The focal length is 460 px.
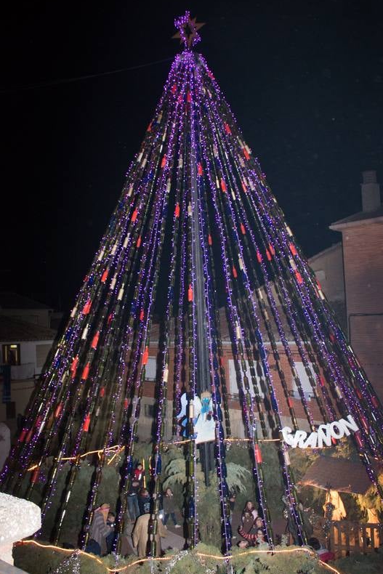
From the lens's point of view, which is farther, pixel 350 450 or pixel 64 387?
pixel 350 450

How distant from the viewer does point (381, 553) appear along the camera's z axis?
22.2ft

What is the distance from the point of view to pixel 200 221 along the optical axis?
9004mm

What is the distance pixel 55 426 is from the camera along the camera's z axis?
25.5ft

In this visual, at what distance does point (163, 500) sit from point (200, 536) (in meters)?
2.21

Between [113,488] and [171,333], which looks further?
[171,333]

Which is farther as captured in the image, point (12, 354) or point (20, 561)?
point (12, 354)

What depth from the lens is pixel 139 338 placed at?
8609 millimetres

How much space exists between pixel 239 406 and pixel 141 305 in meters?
9.16

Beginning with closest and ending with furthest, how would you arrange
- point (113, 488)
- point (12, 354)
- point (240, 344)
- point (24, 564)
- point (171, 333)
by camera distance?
point (24, 564), point (240, 344), point (113, 488), point (171, 333), point (12, 354)

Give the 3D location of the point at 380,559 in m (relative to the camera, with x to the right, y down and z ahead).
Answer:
(2.76, 3.97, 6.68)

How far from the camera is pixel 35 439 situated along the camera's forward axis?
8.15m

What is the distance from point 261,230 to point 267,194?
803mm

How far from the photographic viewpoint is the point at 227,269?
867 centimetres

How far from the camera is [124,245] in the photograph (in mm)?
8692

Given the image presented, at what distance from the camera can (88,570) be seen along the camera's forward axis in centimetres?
578

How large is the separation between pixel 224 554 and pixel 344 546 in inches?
151

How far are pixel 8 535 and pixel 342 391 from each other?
7274 millimetres

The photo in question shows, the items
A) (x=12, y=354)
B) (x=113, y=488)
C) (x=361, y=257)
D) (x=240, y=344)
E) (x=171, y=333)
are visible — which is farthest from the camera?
(x=12, y=354)

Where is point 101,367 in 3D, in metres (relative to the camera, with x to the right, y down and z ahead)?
(-1.52, 1.36, 7.82)

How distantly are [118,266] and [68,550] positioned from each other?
15.7 feet

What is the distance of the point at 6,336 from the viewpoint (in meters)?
25.5

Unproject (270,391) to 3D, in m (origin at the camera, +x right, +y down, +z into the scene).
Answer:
(1.38, 1.83, 8.04)
